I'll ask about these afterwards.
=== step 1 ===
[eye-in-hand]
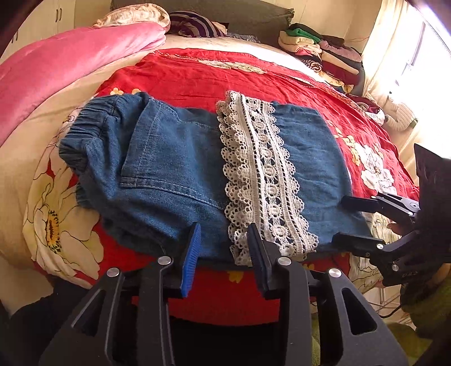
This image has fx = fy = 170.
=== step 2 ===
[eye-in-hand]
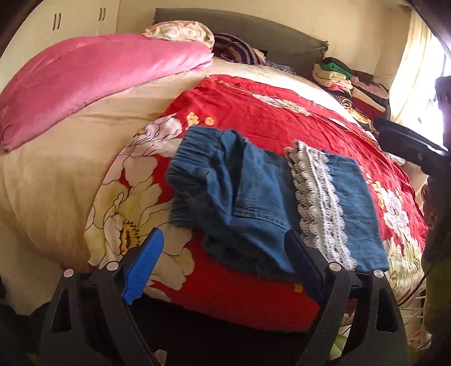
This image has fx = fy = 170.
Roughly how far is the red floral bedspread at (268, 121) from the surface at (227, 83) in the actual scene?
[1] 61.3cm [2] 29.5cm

[2]

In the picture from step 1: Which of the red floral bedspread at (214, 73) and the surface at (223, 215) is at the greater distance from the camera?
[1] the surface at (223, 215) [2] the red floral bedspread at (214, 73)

[2]

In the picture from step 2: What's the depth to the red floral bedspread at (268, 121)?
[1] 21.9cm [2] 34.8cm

[2]

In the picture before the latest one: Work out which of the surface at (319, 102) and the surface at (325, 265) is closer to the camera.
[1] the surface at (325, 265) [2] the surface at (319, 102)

[1]

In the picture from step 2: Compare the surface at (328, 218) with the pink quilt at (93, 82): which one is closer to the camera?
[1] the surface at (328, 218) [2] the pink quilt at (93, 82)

[1]

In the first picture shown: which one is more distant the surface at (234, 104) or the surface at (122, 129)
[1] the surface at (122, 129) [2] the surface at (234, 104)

[2]

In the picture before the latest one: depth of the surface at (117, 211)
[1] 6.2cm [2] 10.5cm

[2]

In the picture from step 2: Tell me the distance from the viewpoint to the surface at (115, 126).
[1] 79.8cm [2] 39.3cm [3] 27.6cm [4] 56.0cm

[3]

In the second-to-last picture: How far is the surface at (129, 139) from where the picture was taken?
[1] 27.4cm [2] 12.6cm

[2]

